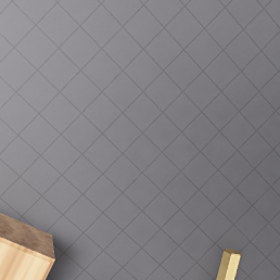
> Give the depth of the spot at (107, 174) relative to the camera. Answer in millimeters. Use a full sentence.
The spot at (107, 174) is at a depth of 180 millimeters.
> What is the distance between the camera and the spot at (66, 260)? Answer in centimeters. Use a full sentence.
The spot at (66, 260) sits 18.2 centimeters from the camera.
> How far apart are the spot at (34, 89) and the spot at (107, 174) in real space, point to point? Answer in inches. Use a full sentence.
The real-world distance between the spot at (34, 89) and the spot at (107, 174) is approximately 1.5 inches.
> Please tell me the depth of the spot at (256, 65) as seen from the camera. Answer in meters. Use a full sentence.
Relative to the camera, the spot at (256, 65) sits at a depth of 0.186 meters.
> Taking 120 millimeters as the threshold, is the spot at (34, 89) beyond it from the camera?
Yes
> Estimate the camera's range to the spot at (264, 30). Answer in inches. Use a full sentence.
The distance between the lens and the spot at (264, 30) is 7.3 inches.
